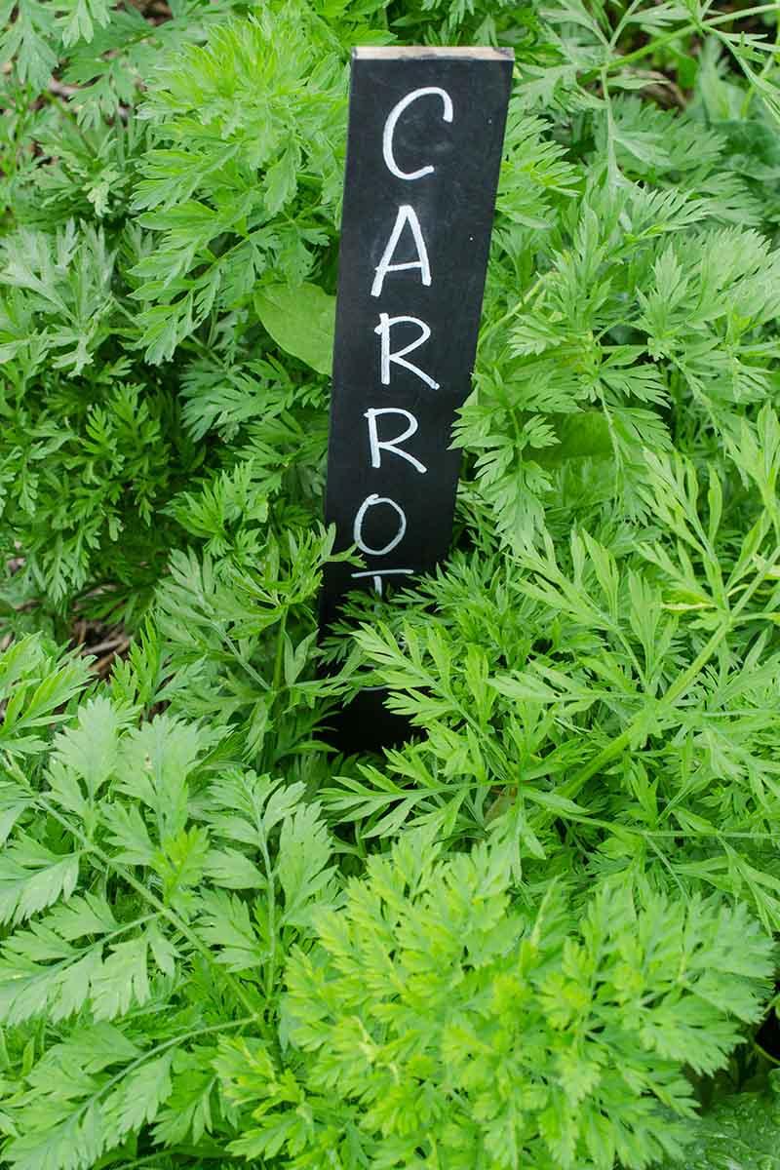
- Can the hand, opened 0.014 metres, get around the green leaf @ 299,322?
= No.
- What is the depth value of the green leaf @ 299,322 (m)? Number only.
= 0.769
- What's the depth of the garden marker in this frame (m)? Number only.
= 0.675
